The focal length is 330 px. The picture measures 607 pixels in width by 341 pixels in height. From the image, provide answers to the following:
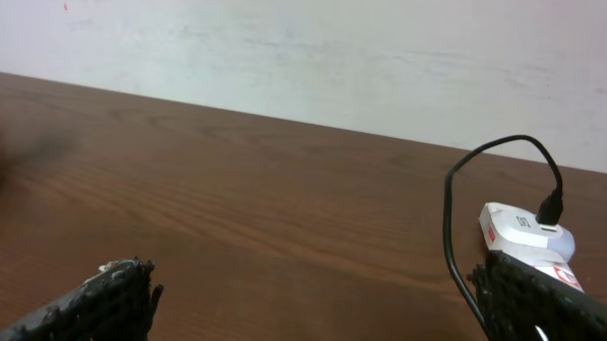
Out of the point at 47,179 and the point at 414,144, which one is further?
the point at 414,144

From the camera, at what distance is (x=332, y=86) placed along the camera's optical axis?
23.79 inches

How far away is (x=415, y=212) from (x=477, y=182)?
0.474 ft

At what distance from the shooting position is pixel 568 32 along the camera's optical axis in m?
0.475

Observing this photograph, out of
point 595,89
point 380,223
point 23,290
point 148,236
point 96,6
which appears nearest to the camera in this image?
point 23,290

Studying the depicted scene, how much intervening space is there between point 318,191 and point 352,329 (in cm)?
20.2

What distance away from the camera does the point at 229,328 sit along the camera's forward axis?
0.885 ft

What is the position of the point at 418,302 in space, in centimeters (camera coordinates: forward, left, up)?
(30.1, -10.5, -12.1)

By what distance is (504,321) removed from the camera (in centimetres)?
7.6

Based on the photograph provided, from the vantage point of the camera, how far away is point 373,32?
0.542 metres

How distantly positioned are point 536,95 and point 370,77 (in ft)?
0.879

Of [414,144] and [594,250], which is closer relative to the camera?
[594,250]

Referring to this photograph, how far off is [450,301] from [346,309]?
9.9 centimetres

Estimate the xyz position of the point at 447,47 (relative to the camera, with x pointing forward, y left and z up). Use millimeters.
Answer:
(524, -233, 199)

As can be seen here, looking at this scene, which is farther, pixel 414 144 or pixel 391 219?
pixel 414 144

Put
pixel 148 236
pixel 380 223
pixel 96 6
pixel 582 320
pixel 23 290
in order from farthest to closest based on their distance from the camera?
1. pixel 96 6
2. pixel 380 223
3. pixel 148 236
4. pixel 23 290
5. pixel 582 320

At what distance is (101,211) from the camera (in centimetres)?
38.4

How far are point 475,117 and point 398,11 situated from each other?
0.223 metres

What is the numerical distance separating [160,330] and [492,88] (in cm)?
57.1

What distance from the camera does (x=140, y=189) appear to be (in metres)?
0.426

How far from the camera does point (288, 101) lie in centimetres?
64.0

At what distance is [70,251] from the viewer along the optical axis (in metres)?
0.330

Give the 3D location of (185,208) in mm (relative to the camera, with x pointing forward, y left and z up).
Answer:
(398, 142, -46)
